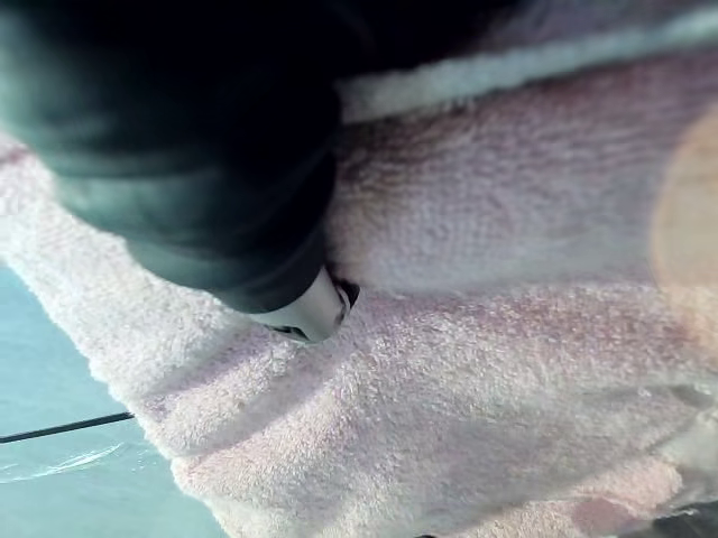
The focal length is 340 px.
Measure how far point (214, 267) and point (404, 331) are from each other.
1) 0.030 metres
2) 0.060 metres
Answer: 2
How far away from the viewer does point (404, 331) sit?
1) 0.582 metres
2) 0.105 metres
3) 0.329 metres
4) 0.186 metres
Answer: 2
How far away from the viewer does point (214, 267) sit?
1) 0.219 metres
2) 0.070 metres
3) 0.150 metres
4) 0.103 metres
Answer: 2
